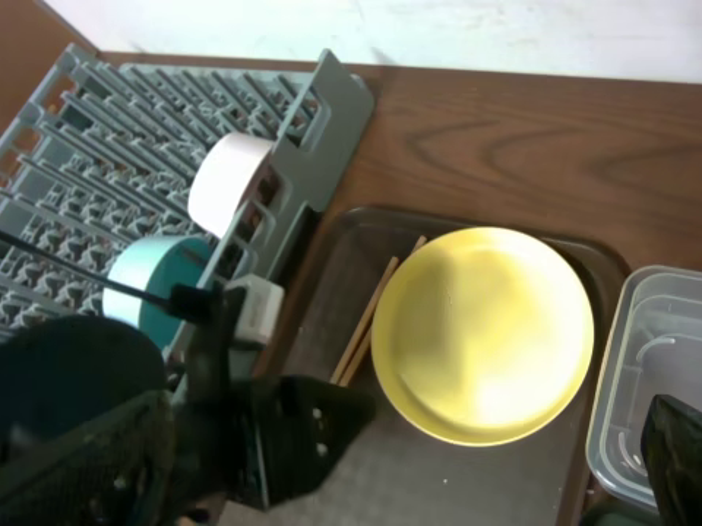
Should the jaws be shifted right to match up with the plate at (x=483, y=335)? True or false? -> true
Could you estimate how far the plate at (x=483, y=335) is from the camera? -> about 40.9 cm
